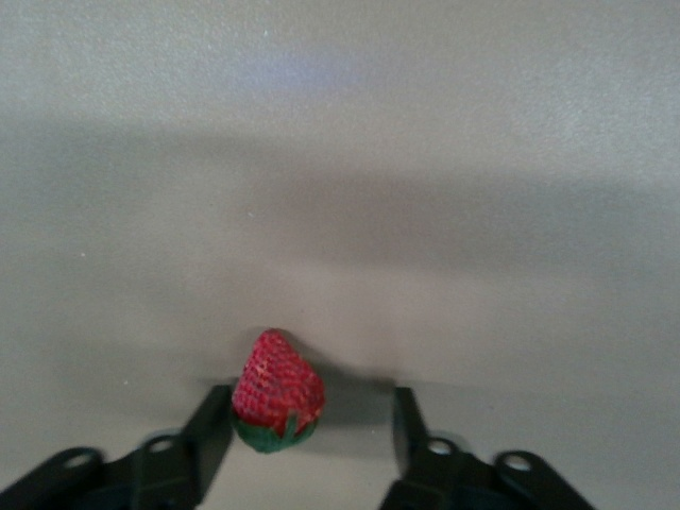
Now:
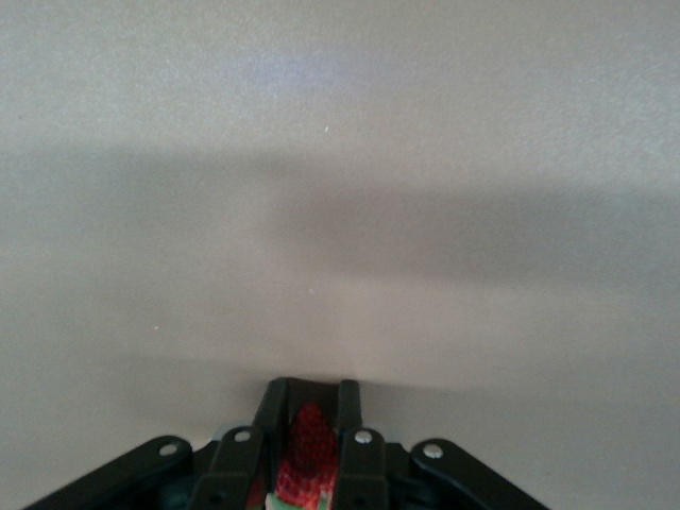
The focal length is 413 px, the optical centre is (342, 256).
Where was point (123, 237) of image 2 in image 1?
[42, 152]
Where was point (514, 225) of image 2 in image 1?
[462, 146]
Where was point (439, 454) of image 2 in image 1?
on the gripper
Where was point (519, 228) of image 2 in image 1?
[467, 150]
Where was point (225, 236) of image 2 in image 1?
[157, 152]
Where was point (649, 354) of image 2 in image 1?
[593, 284]
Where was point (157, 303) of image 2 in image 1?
[83, 227]
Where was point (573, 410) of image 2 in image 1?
[518, 343]
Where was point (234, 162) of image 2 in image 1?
[164, 68]
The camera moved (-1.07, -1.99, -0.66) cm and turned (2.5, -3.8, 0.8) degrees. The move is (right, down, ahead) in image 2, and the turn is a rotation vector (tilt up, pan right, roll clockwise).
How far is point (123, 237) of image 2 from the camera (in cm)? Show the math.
Match in image 1: (42, 152)
Lens distortion: small
With the camera's turn undone = (42, 152) rotated by (-2.5, 3.8, -0.8) degrees = (83, 179)
Disparity in y = 179 - 237 = -58 px
Pixels from centre = 179 - 256 = -77 px
Depth = (focal length * move down - pixels from centre * move ahead) / disparity = (413 * (-1.99) - (-77) * (-0.66)) / (-58) = (-821.87 - 50.82) / (-58) = -872.69 / (-58) = 15.0 cm
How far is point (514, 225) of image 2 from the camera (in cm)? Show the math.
Match in image 1: (462, 146)
Lens distortion: small
With the camera's turn undone = (462, 146) rotated by (-2.5, 3.8, -0.8) degrees = (489, 161)
Disparity in y = 161 - 225 = -64 px
Pixels from centre = 161 - 256 = -95 px
Depth = (focal length * move down - pixels from centre * move ahead) / disparity = (413 * (-1.99) - (-95) * (-0.66)) / (-64) = (-821.87 - 62.7) / (-64) = -884.57 / (-64) = 13.8 cm
